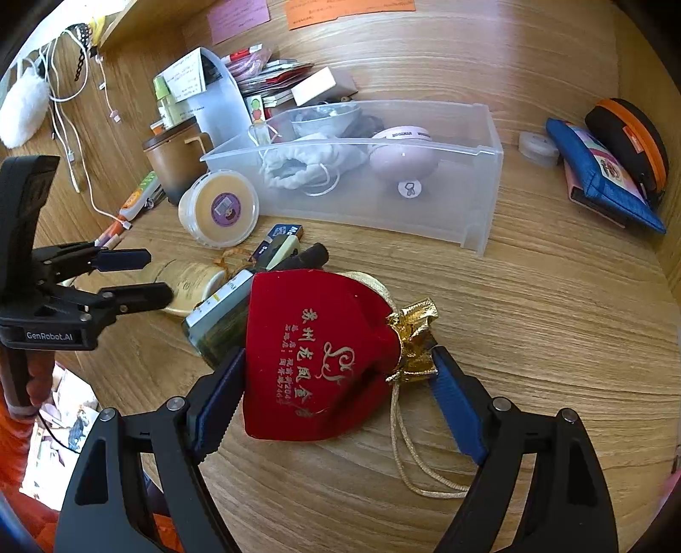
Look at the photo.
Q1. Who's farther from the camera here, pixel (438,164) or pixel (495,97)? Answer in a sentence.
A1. Pixel (495,97) sits farther back.

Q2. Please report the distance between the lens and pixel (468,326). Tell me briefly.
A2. 13.1 cm or so.

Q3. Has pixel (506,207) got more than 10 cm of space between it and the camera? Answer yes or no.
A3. yes

